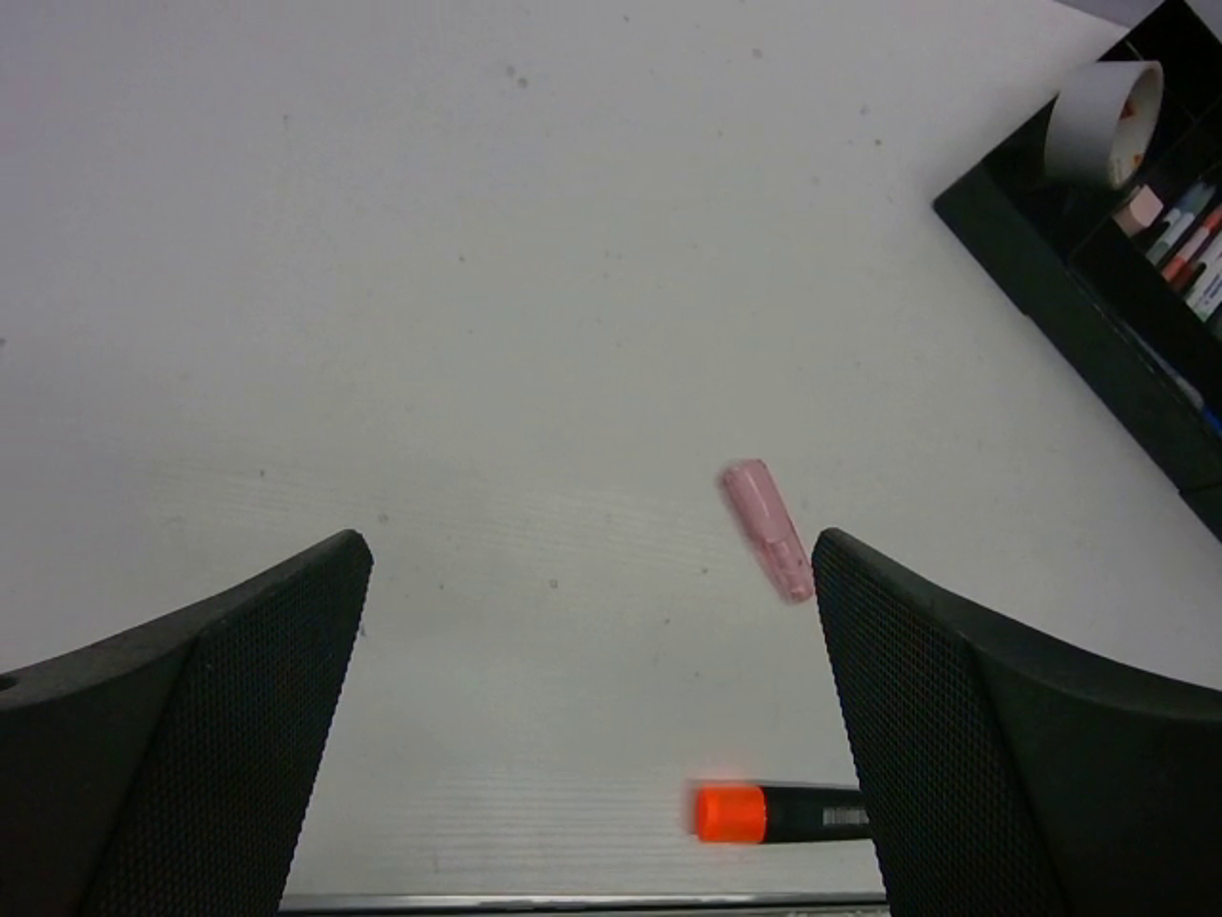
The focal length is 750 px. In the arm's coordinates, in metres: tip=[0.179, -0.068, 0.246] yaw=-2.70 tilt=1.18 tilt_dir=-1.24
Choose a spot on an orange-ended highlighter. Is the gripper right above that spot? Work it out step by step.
Orange-ended highlighter: pixel (736, 812)
Spot straight below the gripper: (474, 660)
Offset right in the image ≈ 0.131 m
Offset up in the image ≈ -0.072 m
Image right, in the arm's axes = (cos(yaw), sin(yaw)) = (cos(-2.70), sin(-2.70)) = (-0.904, -0.427)
Image up, in the arm's axes = (-sin(yaw), cos(yaw)) = (0.427, -0.904)
Move = offset right × image right + offset up × image up = 0.131 × (-0.904, -0.427) + (-0.072) × (0.427, -0.904) = (-0.149, 0.009) m
Goal = tip + move = (0.179, -0.068) + (-0.149, 0.009) = (0.030, -0.059) m
Length of the move = √((-0.149)² + 0.009²) = 0.149 m
Lined up (within 0.02 m)? 0.149 ≥ 0.02, so no
